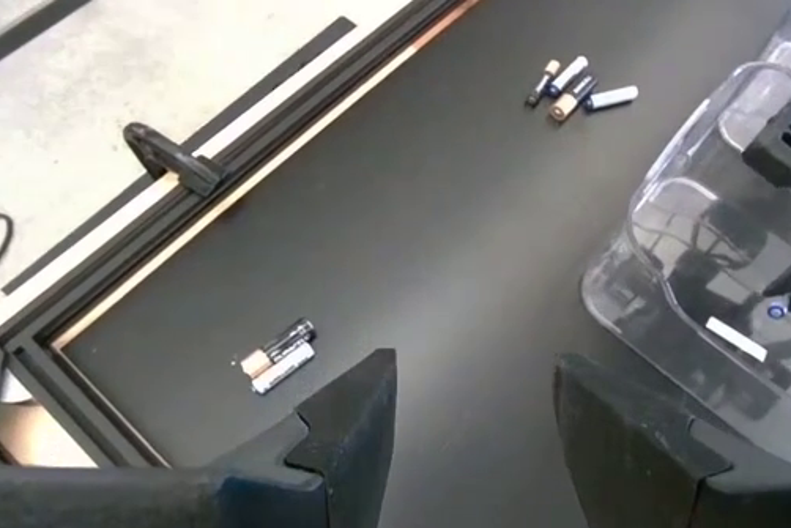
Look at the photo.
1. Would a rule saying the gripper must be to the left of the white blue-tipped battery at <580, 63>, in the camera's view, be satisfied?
yes
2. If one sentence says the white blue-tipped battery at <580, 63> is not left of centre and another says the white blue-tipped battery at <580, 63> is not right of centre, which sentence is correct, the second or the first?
the first
